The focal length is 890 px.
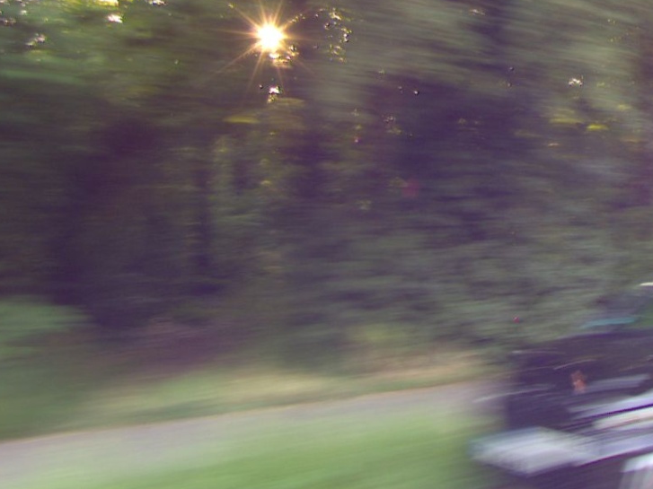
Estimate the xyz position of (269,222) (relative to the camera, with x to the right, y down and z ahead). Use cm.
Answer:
(-88, -34, 1499)

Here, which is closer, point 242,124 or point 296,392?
point 296,392

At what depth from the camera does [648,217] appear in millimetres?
14735

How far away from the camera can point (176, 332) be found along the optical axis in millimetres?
18318

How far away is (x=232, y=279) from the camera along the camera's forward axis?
89.9 ft

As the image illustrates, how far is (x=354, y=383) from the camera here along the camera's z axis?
1005cm

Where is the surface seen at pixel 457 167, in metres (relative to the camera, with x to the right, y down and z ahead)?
(1.74, -0.98, 11.61)

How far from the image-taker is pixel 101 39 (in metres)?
19.9

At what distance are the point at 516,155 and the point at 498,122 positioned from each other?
564 mm

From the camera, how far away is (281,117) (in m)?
13.1

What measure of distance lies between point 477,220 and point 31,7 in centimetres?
712

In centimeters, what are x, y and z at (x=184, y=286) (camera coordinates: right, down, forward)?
(-366, 108, 2439)

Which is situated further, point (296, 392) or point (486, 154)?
point (486, 154)

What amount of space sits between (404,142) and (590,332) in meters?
6.38

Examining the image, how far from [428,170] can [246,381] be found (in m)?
4.01

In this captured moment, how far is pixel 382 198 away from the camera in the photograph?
473 inches

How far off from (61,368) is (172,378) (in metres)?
1.31

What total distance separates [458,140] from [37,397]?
18.9ft

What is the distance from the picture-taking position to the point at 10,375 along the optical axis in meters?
9.07

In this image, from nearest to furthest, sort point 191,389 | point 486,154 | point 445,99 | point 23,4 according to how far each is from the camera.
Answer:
1. point 23,4
2. point 191,389
3. point 445,99
4. point 486,154

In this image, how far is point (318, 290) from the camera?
11984 millimetres

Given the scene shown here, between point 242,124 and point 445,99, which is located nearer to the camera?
point 445,99

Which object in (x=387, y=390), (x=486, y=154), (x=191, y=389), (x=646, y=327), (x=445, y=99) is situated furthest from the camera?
(x=486, y=154)
